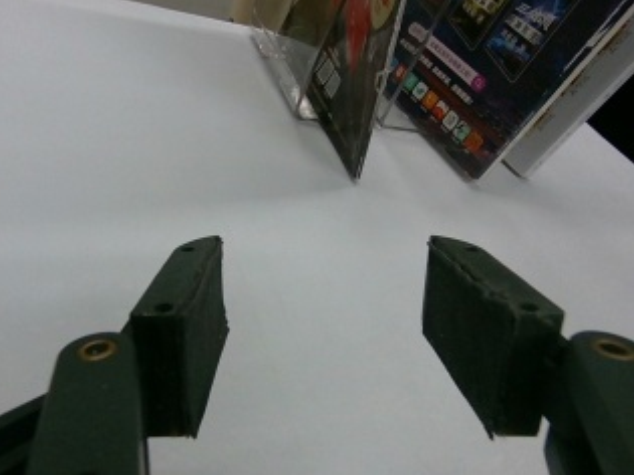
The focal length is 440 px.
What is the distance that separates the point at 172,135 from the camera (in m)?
0.266

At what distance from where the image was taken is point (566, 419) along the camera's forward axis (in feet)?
0.226

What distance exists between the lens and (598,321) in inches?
12.15

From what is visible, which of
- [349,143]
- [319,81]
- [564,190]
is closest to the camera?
[349,143]

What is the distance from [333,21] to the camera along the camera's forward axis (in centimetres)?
31.7

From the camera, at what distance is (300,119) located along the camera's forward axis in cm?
33.8

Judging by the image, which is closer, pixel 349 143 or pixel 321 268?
pixel 321 268

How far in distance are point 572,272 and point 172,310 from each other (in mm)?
344

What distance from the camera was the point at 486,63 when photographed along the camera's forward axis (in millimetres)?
347

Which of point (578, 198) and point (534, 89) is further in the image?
point (578, 198)

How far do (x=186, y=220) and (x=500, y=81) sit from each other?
0.857 feet

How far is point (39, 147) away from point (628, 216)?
1.711ft

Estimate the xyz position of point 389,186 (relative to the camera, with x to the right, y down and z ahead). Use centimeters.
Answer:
(5.2, -3.7, 32.0)

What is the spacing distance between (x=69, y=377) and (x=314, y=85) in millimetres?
325

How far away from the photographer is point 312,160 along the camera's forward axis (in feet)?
1.003

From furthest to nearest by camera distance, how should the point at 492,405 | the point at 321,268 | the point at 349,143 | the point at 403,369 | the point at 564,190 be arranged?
1. the point at 564,190
2. the point at 349,143
3. the point at 321,268
4. the point at 403,369
5. the point at 492,405

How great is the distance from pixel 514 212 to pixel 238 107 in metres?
0.236

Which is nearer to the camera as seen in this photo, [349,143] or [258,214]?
[258,214]

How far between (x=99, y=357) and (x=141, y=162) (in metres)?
0.198

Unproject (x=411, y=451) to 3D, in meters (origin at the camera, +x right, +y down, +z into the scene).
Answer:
(0.039, 0.089, 0.183)

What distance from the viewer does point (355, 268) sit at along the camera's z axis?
246 mm

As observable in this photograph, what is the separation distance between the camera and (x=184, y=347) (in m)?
0.072

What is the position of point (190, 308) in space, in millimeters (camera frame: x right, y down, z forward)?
(-22, 12, 74)
